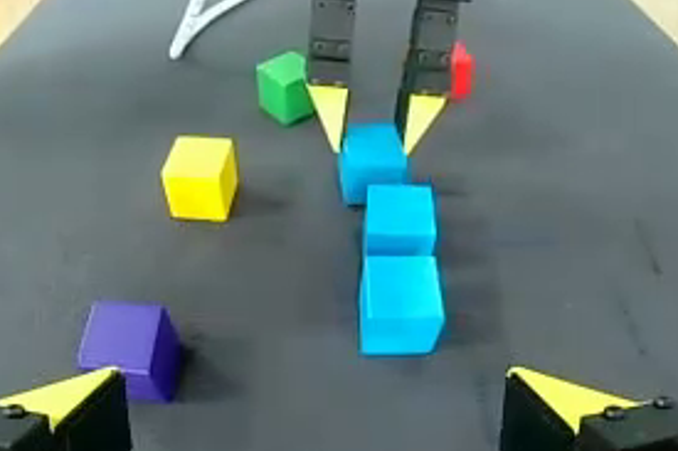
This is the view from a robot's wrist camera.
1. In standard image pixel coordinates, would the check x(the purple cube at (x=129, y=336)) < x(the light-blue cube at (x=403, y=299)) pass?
yes
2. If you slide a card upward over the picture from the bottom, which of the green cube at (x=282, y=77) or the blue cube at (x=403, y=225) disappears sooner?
the blue cube
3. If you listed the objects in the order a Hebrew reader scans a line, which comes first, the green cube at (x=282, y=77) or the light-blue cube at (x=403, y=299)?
the light-blue cube
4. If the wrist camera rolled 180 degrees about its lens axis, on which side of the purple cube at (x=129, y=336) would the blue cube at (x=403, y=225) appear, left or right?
left
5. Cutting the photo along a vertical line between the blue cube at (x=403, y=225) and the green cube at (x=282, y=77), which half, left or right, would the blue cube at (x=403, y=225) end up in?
right
